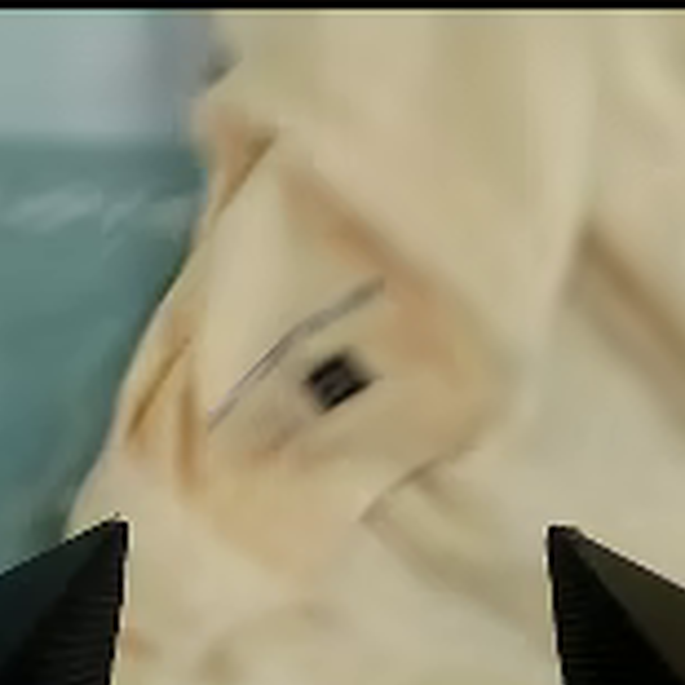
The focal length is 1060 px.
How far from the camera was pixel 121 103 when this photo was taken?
0.268 meters

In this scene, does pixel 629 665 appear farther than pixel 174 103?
No

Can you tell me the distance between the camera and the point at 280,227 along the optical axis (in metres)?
0.294

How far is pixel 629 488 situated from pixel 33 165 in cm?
22.8

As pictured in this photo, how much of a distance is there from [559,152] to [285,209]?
3.59 inches

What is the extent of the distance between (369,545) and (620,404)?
0.100 m

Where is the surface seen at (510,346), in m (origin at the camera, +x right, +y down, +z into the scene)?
(0.053, 0.001, 0.335)

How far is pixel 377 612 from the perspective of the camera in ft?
1.119

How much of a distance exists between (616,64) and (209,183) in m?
0.136

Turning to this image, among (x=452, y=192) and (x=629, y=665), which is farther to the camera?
(x=452, y=192)

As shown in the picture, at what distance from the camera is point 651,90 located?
0.338 m

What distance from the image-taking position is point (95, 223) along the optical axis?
0.272 m

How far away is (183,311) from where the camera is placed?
28.8cm

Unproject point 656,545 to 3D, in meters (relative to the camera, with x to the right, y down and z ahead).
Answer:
(0.115, 0.074, 0.385)

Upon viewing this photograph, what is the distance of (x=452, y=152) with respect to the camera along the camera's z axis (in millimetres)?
313

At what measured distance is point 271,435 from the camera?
0.308 metres

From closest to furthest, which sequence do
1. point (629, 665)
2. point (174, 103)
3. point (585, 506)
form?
point (629, 665) < point (174, 103) < point (585, 506)

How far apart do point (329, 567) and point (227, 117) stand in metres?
0.140

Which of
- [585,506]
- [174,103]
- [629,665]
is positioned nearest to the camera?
[629,665]

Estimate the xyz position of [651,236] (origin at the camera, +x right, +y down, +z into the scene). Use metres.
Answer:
(0.101, -0.035, 0.349)

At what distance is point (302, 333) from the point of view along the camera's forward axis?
304 mm

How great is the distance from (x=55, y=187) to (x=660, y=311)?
202mm
